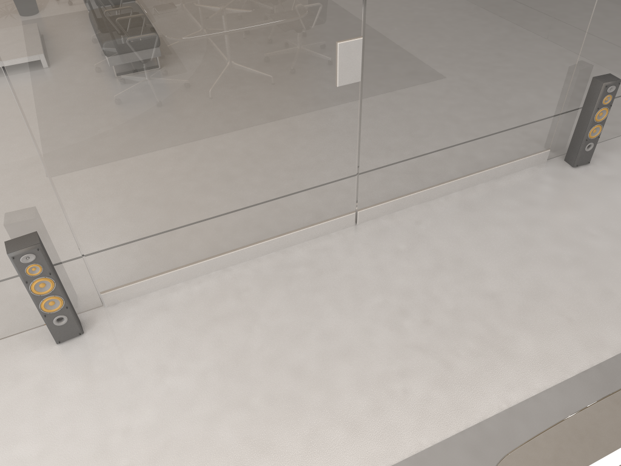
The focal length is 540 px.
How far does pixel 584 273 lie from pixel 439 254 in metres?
0.88

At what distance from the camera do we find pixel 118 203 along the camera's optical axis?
9.36 ft

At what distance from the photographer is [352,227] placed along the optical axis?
12.2 feet

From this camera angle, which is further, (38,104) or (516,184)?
(516,184)

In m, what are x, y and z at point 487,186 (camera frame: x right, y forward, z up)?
(1.33, 4.04, 0.35)

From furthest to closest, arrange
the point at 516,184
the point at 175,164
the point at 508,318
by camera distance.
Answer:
the point at 516,184 → the point at 508,318 → the point at 175,164

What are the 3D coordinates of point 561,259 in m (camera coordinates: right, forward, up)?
(1.61, 3.45, -0.17)

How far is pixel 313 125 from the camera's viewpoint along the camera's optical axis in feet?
10.1

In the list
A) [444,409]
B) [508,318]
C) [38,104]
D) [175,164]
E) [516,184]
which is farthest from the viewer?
[516,184]

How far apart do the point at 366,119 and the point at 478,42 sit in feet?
2.68

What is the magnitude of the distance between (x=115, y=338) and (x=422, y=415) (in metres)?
1.74

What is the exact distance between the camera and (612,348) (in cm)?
293

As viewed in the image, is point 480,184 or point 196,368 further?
point 480,184

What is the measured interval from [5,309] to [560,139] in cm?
399

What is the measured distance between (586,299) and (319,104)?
1950 mm

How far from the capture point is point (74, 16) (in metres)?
2.23

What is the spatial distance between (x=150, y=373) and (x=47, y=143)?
50.5 inches

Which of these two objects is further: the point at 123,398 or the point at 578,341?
the point at 578,341

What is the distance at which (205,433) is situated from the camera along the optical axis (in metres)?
2.62

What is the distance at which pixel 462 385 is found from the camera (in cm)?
278

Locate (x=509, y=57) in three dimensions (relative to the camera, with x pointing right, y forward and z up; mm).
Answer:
(1267, 3419, 1112)

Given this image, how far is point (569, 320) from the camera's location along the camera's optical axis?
308 centimetres

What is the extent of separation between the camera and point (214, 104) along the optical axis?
2.74 metres
